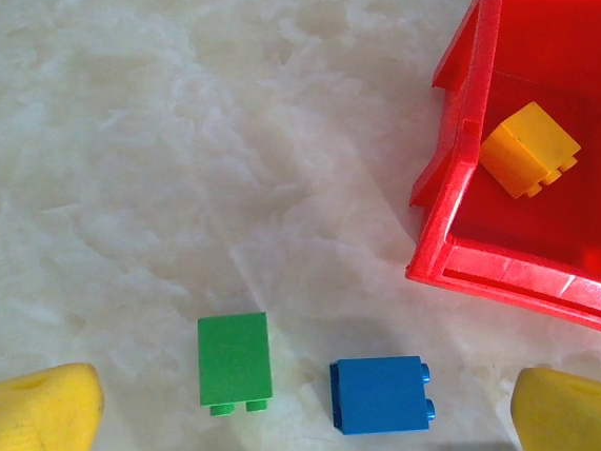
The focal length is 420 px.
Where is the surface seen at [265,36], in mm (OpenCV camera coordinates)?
(-24, -131, 290)

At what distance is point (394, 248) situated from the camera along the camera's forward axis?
24.0 centimetres

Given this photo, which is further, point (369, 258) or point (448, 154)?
point (369, 258)

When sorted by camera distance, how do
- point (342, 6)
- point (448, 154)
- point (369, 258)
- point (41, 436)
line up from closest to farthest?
point (41, 436)
point (448, 154)
point (369, 258)
point (342, 6)

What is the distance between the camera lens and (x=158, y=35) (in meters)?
0.285

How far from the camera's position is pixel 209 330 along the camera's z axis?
187 mm

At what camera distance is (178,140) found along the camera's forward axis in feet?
0.844

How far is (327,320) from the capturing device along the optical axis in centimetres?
22.3

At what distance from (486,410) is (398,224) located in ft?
0.360

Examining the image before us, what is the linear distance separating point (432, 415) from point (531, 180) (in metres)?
0.141

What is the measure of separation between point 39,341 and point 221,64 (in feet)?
0.651

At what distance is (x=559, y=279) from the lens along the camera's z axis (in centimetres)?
19.7

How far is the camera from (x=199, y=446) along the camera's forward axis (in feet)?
0.649

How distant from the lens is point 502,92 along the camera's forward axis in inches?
11.07

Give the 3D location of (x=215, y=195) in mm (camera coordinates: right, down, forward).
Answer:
(-50, -18, 245)

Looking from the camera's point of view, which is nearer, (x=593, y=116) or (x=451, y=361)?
(x=451, y=361)

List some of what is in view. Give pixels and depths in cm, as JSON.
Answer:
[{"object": "tray wall", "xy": [460, 139], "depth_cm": 17.7}, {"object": "blue lego", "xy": [381, 394], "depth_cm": 18.1}, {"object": "green lego", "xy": [235, 360], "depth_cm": 18.3}, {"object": "yellow lego", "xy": [527, 148], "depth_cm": 22.7}]

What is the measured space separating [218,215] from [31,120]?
5.27 inches
